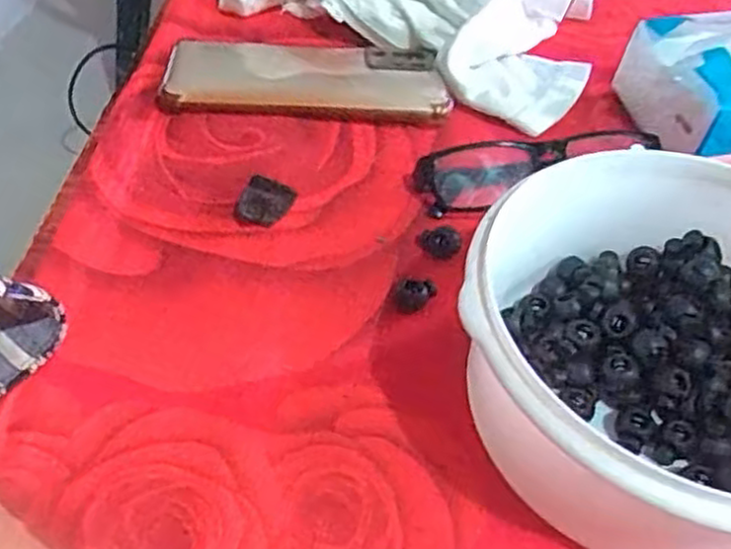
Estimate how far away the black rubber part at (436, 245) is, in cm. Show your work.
Edge pixels: (416, 242), (462, 242)
Actual span across the view ≈ 2.2 cm
Span in pixels = 462 - 416 = 46 px
Focal length ≈ 740 px
Distance = focal length * actual span / span in pixels = 740 * 2.2 / 46 = 35.4 cm
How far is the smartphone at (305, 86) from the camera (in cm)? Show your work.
Edge pixels: (163, 75), (445, 86)
Actual span across the view ≈ 17.0 cm
Span in pixels = sqrt((445 - 163)^2 + (86 - 75)^2) = 282 px
Distance = focal length * actual span / span in pixels = 740 * 17.0 / 282 = 44.6 cm
